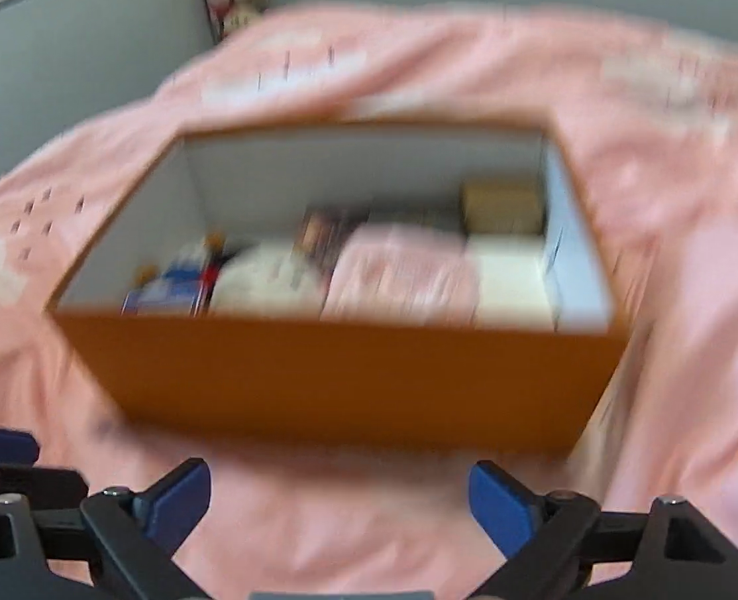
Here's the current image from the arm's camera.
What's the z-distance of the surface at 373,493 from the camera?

26.1 cm

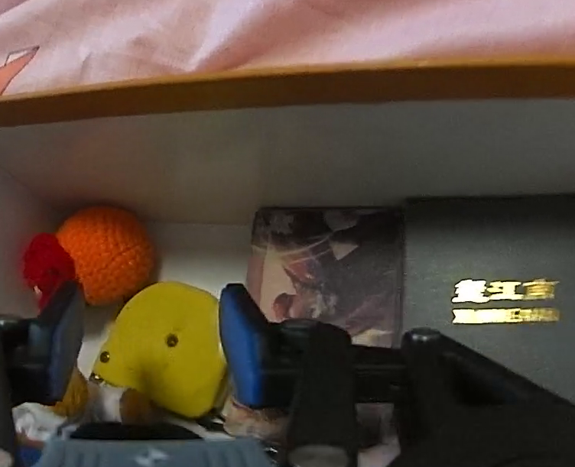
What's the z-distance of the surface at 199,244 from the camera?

25.0 cm

